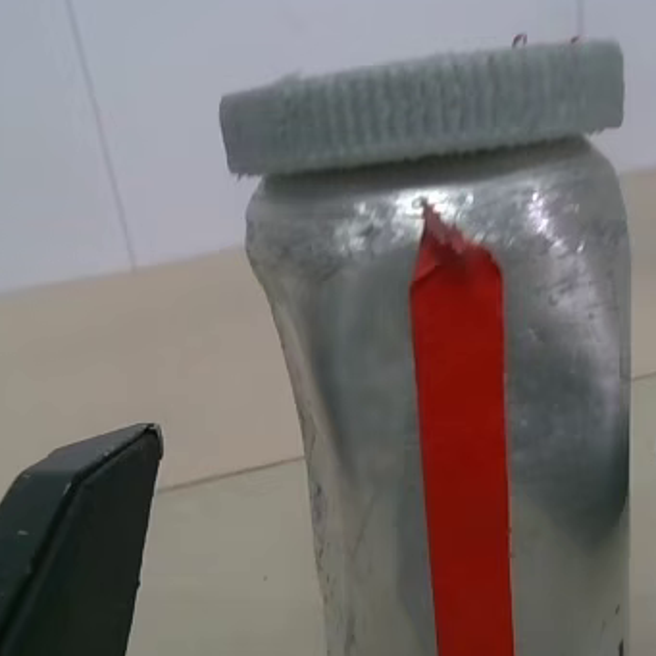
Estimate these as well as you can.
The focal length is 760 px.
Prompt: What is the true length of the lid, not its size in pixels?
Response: about 46 mm

